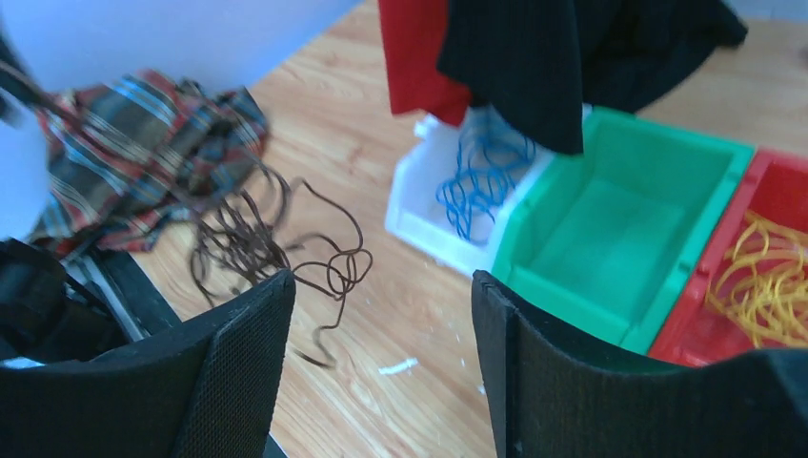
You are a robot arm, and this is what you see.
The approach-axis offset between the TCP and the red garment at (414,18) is 23 cm.
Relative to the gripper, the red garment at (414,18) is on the right.
